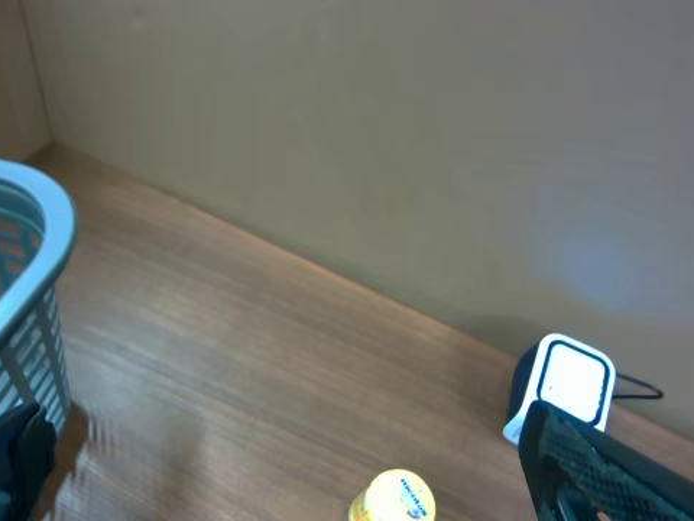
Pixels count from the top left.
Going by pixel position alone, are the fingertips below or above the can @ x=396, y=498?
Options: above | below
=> above
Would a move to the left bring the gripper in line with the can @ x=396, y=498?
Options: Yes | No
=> No
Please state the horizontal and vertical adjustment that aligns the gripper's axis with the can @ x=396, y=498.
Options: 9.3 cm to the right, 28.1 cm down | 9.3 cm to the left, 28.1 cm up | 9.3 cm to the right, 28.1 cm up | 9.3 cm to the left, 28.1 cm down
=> 9.3 cm to the right, 28.1 cm down
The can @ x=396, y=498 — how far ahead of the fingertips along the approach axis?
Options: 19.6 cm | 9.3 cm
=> 19.6 cm
